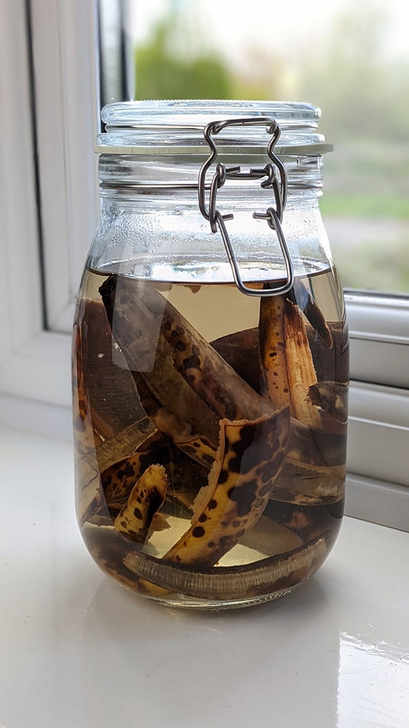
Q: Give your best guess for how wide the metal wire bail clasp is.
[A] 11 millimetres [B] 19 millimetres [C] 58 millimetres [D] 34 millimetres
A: D
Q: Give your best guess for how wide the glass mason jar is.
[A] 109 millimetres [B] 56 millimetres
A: A
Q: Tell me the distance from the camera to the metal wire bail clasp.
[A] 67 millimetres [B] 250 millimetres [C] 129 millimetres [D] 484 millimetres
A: D
